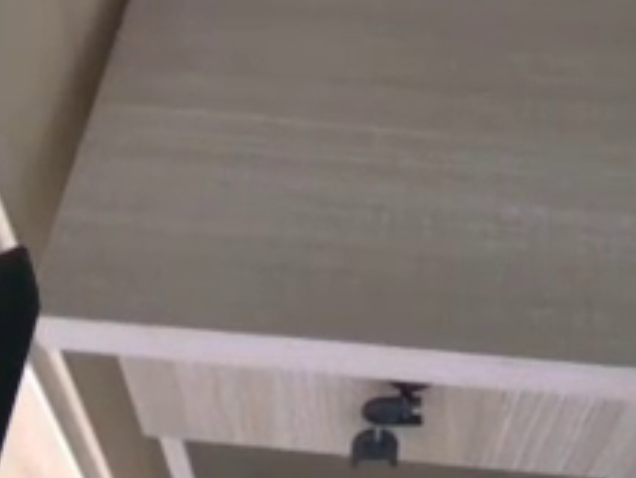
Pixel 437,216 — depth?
Around 48.5 cm
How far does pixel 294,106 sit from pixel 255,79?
Around 2.9 cm
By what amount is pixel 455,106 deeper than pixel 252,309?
Around 8.2 cm
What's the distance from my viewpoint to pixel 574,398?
Around 49.1 cm
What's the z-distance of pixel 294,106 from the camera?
Around 52.9 cm
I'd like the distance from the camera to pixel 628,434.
Around 51.5 cm
